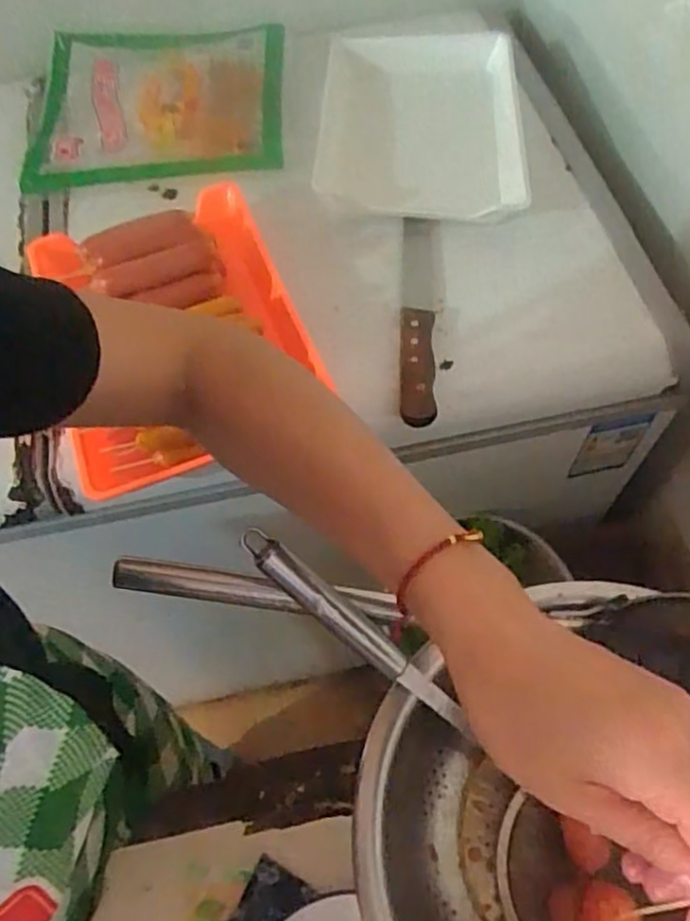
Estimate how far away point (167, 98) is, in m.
0.760
